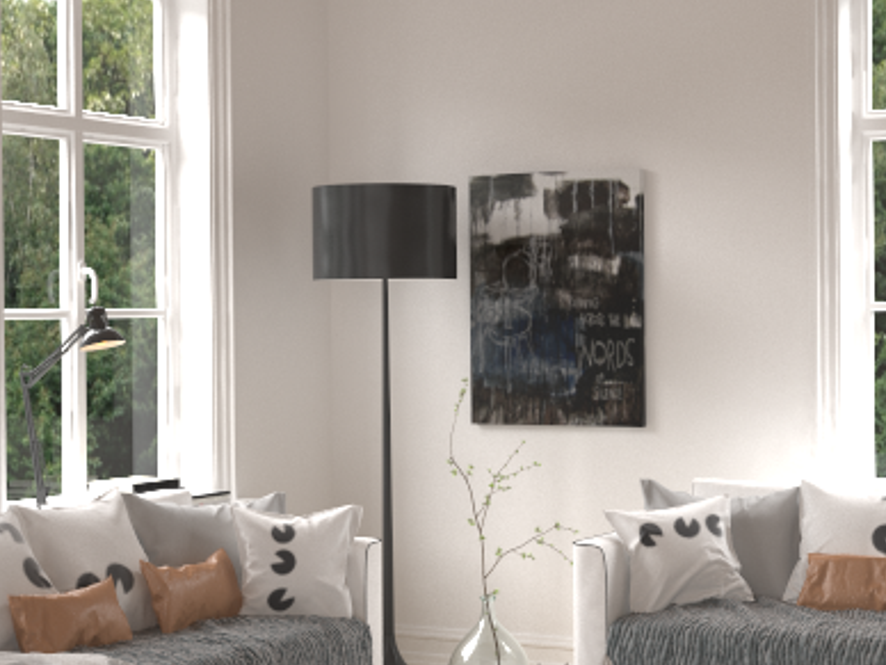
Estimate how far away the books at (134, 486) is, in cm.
670.7
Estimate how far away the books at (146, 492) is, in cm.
671.6
